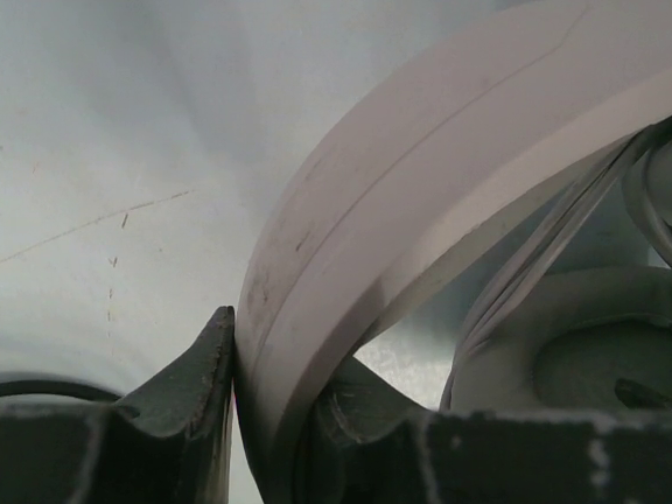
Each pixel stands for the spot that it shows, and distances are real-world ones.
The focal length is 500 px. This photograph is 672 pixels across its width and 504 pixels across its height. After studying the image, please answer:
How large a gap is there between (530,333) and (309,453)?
0.470 feet

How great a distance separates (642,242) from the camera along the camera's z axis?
221 mm

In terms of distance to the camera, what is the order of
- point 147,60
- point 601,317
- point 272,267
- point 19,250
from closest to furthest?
point 272,267
point 147,60
point 19,250
point 601,317

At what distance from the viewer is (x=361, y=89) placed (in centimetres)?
17.8

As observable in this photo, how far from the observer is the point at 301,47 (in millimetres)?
169

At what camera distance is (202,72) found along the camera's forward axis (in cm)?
16.8

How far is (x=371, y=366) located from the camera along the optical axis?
0.098 metres

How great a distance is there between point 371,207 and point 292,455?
0.047 metres

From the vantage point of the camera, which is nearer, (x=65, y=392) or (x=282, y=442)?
(x=282, y=442)

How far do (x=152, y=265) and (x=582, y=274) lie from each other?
0.176 metres

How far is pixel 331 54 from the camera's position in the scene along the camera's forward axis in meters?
0.171

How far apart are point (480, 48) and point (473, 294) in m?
0.152

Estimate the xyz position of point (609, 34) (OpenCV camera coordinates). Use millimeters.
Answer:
(37, -29, 72)

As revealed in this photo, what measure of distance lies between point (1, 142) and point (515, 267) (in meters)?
0.199

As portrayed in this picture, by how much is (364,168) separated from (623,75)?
0.036 meters

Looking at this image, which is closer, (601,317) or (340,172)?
(340,172)

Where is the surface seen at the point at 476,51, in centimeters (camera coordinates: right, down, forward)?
(2.2, -3.2, 8.4)

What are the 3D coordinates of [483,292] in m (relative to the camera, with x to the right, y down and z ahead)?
(0.061, 0.017, 0.220)

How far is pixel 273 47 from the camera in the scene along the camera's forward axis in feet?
0.551

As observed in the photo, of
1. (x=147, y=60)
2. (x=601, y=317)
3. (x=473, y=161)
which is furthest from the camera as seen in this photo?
(x=601, y=317)

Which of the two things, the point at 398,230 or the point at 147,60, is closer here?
the point at 398,230

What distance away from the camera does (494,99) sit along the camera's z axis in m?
0.075

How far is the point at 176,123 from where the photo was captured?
0.175 m
